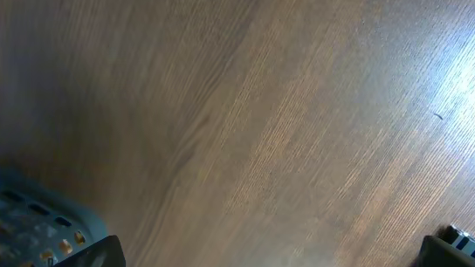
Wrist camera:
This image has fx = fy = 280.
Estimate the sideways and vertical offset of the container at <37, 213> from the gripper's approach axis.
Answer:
Shift 11.4 inches left and 5.6 inches down.
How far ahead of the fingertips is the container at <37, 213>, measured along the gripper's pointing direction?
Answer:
About 8.0 inches, forward only.
